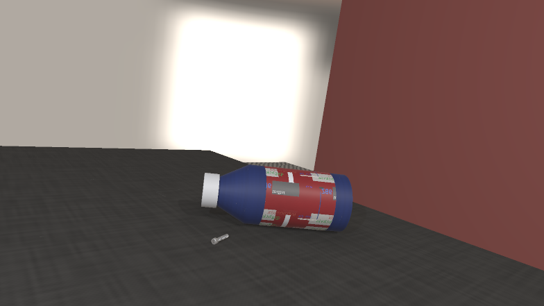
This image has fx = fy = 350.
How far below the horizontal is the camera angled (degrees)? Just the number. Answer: 8
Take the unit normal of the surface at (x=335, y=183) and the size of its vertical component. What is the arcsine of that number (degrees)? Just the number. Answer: 54
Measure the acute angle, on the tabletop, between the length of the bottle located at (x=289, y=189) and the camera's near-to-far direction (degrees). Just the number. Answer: 79
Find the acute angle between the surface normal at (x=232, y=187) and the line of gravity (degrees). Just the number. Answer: 64
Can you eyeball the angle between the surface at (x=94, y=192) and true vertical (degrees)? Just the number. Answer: 90
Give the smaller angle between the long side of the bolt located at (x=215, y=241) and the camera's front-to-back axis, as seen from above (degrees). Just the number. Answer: 27
